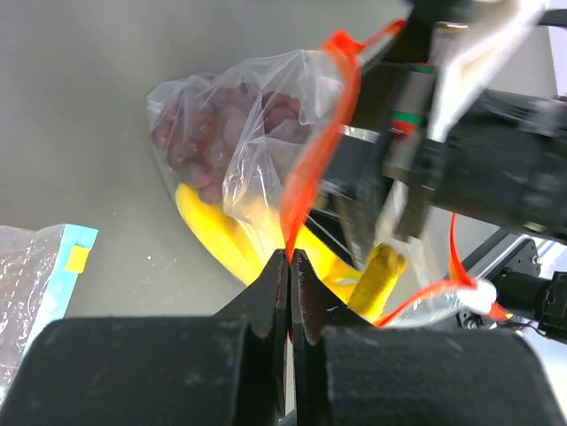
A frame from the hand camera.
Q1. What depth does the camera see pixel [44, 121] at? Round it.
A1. I'd say 25 centimetres.

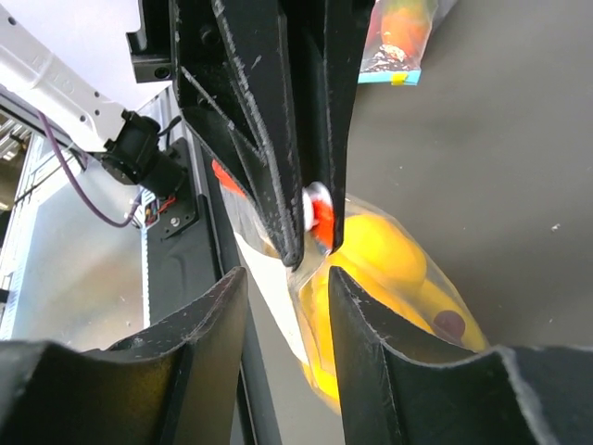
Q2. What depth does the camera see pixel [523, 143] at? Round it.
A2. I'd say 34 centimetres.

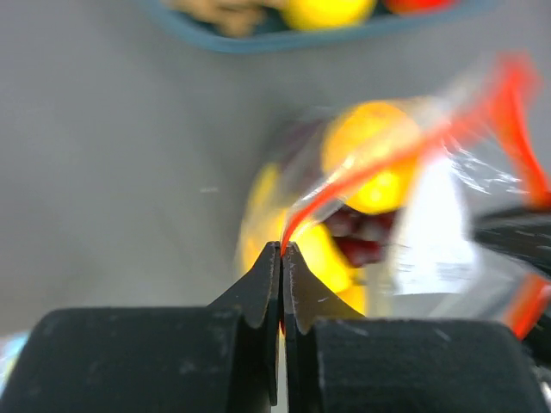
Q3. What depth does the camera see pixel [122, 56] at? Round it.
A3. I'd say 31 centimetres.

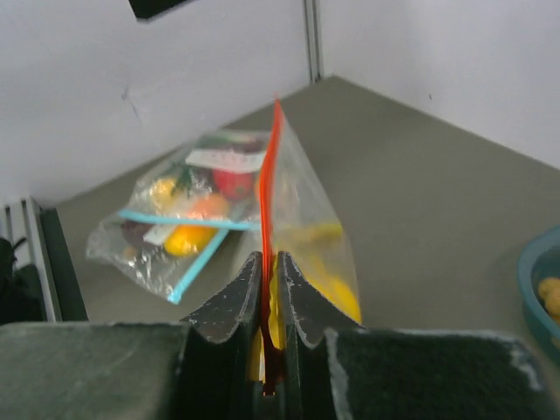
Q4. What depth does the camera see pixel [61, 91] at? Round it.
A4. I'd say 63 centimetres.

